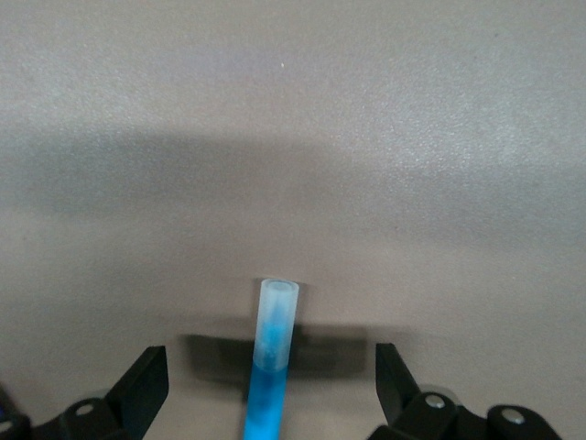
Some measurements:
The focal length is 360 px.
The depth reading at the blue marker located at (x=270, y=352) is 14.6 centimeters.
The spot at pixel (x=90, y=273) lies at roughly 15.0 centimeters from the camera.
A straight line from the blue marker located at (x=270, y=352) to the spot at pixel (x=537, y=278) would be 11.6 centimeters long.
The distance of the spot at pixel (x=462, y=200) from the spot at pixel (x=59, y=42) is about 16.7 centimeters.
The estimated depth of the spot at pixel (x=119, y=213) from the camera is 14.5 centimeters.
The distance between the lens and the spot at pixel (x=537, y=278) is 14.8 centimeters.
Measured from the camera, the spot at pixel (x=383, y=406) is 13.5 centimeters away.
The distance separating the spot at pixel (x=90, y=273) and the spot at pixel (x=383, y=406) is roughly 13.1 centimeters.
